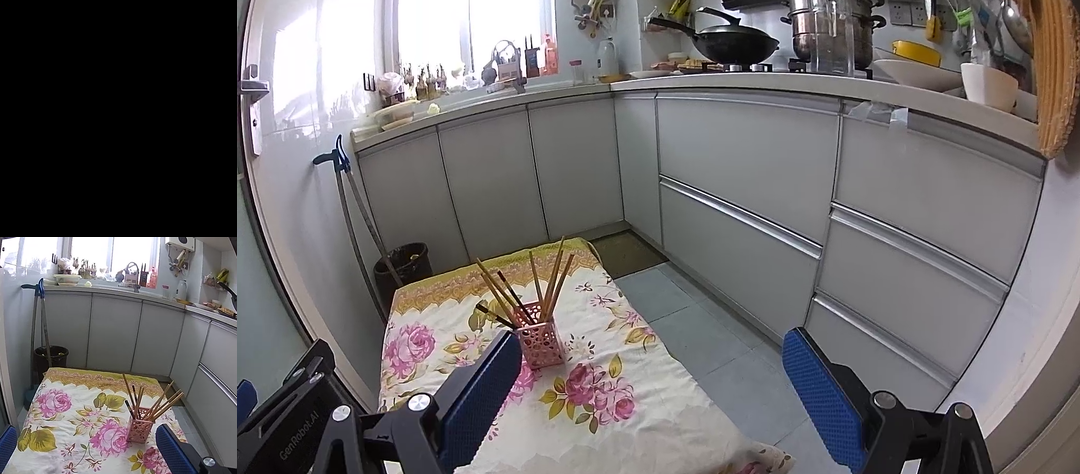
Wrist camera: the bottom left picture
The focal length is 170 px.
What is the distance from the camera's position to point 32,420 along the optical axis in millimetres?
512

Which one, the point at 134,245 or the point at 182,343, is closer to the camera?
the point at 182,343

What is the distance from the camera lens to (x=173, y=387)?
5.235ft

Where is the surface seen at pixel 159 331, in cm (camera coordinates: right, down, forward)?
(36.4, -21.5, 145.8)

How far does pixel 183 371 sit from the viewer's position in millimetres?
1394

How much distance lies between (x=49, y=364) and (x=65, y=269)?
47.60 inches

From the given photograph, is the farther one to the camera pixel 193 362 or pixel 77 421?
pixel 193 362

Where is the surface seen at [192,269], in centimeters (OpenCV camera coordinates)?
(90.0, -100.7, 168.5)

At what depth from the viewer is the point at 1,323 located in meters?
0.46

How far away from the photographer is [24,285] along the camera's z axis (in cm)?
81.1

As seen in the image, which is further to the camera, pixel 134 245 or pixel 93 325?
pixel 134 245

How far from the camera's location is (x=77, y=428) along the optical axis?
531 millimetres

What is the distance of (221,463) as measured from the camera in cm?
69.8

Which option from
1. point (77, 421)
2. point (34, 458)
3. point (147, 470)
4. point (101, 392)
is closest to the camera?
point (34, 458)

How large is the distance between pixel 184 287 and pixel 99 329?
3.761 feet

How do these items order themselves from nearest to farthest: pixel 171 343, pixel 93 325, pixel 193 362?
pixel 193 362 → pixel 93 325 → pixel 171 343

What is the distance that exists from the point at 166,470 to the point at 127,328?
1.15 m

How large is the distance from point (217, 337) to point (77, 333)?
106.2cm

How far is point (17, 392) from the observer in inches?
34.20

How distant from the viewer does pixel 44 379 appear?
0.77m

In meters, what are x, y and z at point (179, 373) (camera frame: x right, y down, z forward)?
(0.546, 0.144, 1.462)

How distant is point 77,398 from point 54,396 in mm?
96

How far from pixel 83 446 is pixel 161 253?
202.1cm
